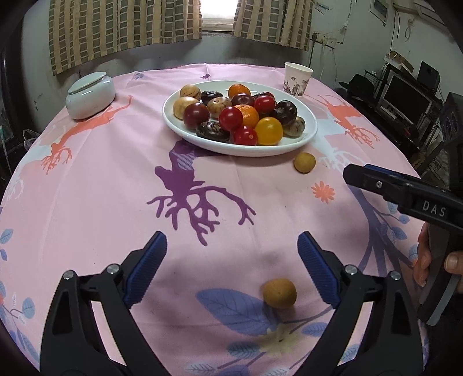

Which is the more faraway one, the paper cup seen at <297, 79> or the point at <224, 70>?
point at <224, 70>

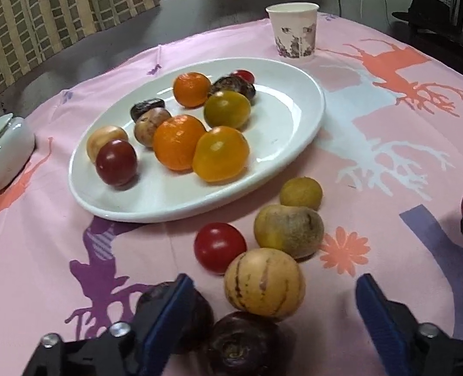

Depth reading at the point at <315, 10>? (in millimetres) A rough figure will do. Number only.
281

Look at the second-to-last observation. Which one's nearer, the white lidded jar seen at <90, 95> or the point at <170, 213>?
point at <170, 213>

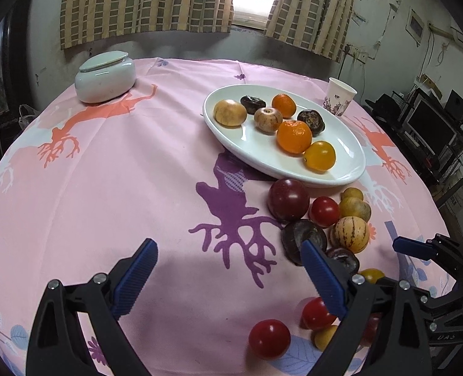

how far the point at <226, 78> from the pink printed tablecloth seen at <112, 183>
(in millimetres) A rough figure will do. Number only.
348

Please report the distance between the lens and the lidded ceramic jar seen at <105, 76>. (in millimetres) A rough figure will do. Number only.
238

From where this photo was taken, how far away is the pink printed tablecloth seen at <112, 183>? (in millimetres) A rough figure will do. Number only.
168

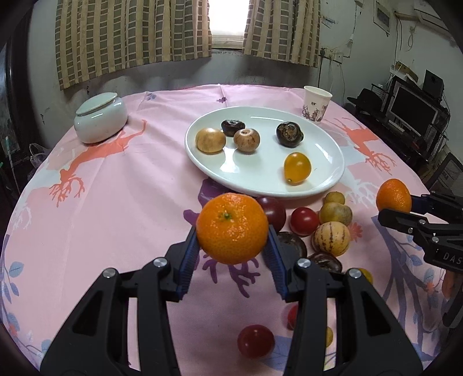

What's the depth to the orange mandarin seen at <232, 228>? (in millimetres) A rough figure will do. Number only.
93

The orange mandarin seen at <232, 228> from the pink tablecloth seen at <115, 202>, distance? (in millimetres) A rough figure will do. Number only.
184

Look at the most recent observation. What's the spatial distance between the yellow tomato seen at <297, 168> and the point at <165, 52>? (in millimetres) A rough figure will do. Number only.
770

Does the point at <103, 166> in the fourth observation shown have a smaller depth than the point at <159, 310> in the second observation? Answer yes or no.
No

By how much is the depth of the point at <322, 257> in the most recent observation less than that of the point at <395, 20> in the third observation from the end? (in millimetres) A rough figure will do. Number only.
809

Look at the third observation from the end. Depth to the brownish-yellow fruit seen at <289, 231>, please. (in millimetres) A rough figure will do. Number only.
134

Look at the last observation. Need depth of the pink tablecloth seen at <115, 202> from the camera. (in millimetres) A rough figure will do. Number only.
196

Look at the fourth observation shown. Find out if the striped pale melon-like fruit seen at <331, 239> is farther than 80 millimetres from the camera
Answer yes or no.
Yes

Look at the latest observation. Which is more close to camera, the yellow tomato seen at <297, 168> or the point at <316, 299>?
point at <316, 299>

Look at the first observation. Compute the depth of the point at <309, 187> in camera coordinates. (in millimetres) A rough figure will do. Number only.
207

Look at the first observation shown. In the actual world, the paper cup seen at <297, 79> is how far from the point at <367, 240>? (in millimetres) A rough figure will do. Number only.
362

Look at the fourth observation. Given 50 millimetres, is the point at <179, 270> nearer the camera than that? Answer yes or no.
No

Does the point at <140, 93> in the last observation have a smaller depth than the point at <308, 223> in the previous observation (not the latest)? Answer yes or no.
No

